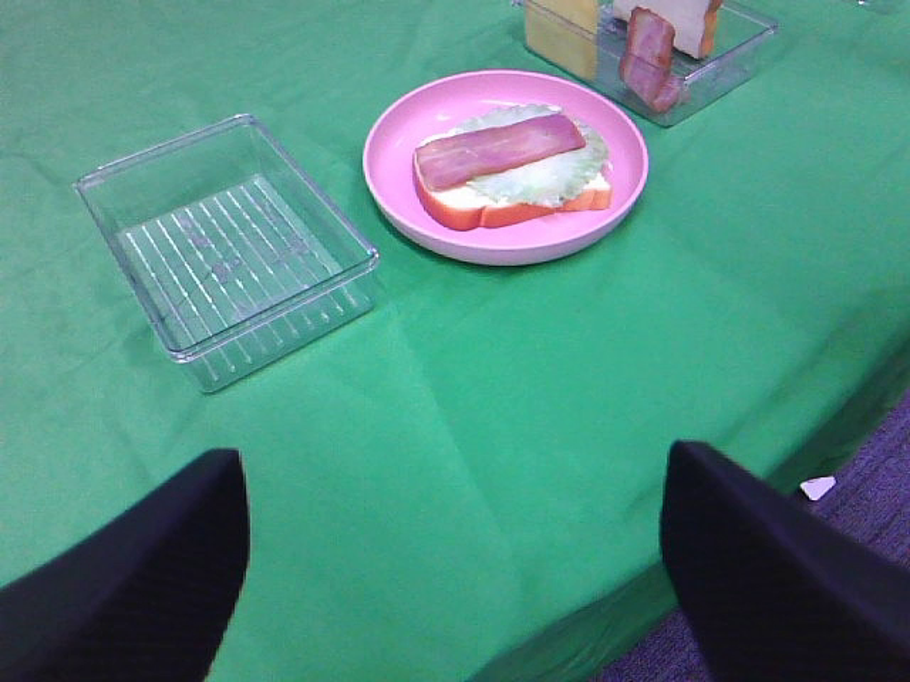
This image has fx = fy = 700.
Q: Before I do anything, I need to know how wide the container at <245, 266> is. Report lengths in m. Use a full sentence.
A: The breadth of the container at <245, 266> is about 0.134 m.
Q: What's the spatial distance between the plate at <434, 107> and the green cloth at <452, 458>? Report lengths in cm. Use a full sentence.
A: The green cloth at <452, 458> lies at a distance from the plate at <434, 107> of about 31.2 cm.
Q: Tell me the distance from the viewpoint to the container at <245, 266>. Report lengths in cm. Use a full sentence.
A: The range from the camera to the container at <245, 266> is 49.3 cm.
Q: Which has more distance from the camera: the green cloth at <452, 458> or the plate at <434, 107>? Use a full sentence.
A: Seen from the camera, of the plate at <434, 107> and the green cloth at <452, 458> the further one is the plate.
